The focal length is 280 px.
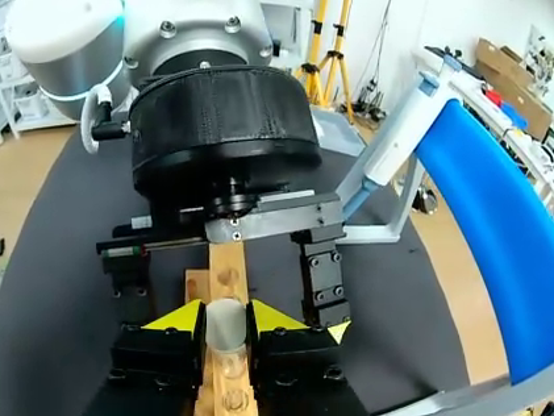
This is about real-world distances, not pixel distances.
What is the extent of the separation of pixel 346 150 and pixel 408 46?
237.8cm

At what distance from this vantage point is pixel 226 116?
0.069 m

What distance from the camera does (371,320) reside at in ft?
1.113

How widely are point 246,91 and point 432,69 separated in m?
2.350

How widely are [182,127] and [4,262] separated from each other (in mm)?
1636

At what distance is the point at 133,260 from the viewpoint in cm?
12.5

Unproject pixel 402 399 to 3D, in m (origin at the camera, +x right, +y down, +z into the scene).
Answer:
(0.172, 0.240, 0.266)

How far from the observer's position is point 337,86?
90.61 inches

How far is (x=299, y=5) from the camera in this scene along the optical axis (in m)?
1.332

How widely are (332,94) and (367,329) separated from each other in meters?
2.353

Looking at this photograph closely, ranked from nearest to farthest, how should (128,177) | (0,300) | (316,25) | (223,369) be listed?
(223,369) < (0,300) < (128,177) < (316,25)

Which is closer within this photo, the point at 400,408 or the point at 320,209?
the point at 320,209

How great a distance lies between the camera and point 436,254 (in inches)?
58.18

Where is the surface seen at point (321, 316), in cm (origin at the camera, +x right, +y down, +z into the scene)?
(2.6, 5.9, 14.4)

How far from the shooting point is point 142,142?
7.3cm

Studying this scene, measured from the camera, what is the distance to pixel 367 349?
31.1 cm

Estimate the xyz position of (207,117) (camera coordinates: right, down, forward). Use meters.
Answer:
(-0.018, -0.024, 0.068)

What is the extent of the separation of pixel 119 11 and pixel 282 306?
35.6 cm

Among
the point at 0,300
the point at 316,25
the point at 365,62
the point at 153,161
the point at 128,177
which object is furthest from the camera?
the point at 365,62

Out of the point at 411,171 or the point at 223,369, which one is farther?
the point at 411,171

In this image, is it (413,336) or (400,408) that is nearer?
(400,408)

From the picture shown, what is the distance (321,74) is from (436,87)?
2.125 metres

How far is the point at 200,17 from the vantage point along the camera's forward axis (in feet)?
0.377
